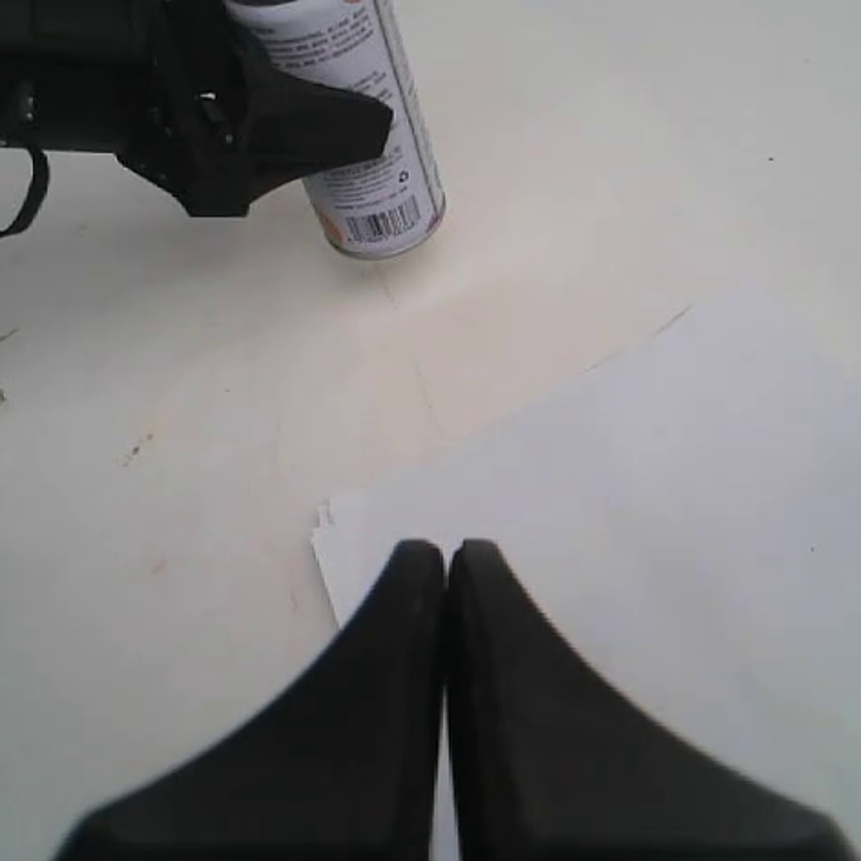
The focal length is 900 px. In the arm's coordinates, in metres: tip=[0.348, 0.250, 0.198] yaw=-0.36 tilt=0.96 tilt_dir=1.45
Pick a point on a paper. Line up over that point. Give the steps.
Paper: pixel (715, 520)
Going straight down, the gripper lands at: (635, 842)
Error right in the picture ≈ 0.043 m
Error up in the picture ≈ 0.108 m
Picture right, in the arm's axes = (cos(yaw), sin(yaw)) = (cos(-0.36), sin(-0.36)) = (0.936, -0.352)
Picture up, in the arm's axes = (-sin(yaw), cos(yaw)) = (0.352, 0.936)
Move = error right × picture right + error up × picture up = 0.043 × (0.936, -0.352) + 0.108 × (0.352, 0.936) = (0.078, 0.086) m
New position = tip + move = (0.348, 0.250) + (0.078, 0.086) = (0.426, 0.336) m
Distance to move = √(0.078² + 0.086²) = 0.116 m
Lined up already (within 0.02 m)? 0.116 ≥ 0.02, so no
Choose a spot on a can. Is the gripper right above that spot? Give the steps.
Can: pixel (380, 208)
Going straight down, the gripper lands at: (635, 842)
Error right in the picture ≈ -0.076 m
Error up in the picture ≈ 0.246 m
Picture right, in the arm's axes = (cos(yaw), sin(yaw)) = (cos(-0.36), sin(-0.36)) = (0.936, -0.352)
Picture up, in the arm's axes = (-sin(yaw), cos(yaw)) = (0.352, 0.936)
Move = error right × picture right + error up × picture up = -0.076 × (0.936, -0.352) + 0.246 × (0.352, 0.936) = (0.015, 0.257) m
New position = tip + move = (0.348, 0.250) + (0.015, 0.257) = (0.363, 0.507) m
Distance to move = √(0.015² + 0.257²) = 0.257 m
Lined up (within 0.02 m)? 0.257 ≥ 0.02, so no
